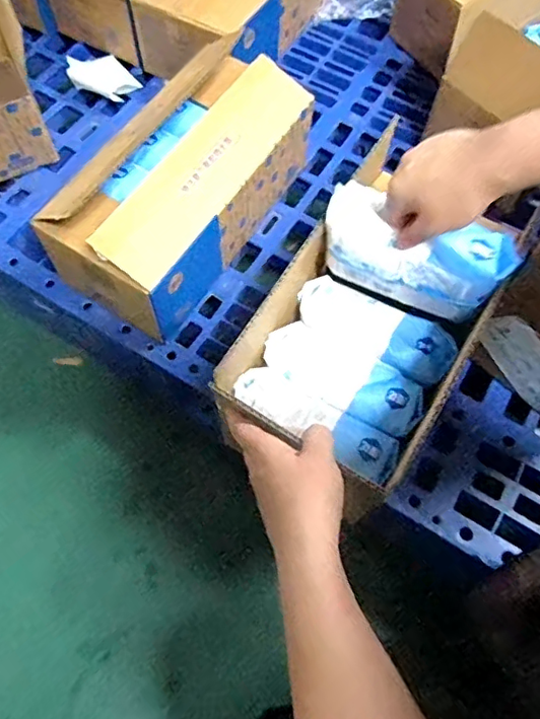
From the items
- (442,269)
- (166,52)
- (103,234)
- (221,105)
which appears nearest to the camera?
(442,269)

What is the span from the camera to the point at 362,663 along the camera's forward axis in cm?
34.2

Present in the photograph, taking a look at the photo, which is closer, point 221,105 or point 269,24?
point 221,105

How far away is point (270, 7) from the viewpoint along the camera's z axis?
763 mm

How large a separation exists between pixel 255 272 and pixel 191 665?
0.472m

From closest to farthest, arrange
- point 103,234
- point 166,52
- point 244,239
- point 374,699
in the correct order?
point 374,699 < point 103,234 < point 244,239 < point 166,52

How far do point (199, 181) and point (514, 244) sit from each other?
324mm

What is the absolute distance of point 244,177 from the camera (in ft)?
2.075

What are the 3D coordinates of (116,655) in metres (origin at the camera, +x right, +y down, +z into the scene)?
(-0.178, 0.341, 0.671)

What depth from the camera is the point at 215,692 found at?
2.200ft

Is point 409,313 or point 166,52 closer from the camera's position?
point 409,313

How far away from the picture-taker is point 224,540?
757mm

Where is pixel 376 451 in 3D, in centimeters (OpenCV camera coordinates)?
(9.4, 8.1, 52.0)

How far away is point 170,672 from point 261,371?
0.375 m

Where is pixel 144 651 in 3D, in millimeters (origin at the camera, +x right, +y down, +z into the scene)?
(-145, 335, 671)

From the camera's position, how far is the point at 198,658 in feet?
2.237

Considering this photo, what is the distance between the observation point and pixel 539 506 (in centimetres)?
61.3

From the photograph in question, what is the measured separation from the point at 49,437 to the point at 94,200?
365mm

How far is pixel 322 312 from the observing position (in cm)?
59.3

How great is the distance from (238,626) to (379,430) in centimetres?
34.5

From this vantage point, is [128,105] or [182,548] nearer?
[182,548]

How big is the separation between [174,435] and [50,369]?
0.665ft

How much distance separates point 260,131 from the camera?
25.75 inches
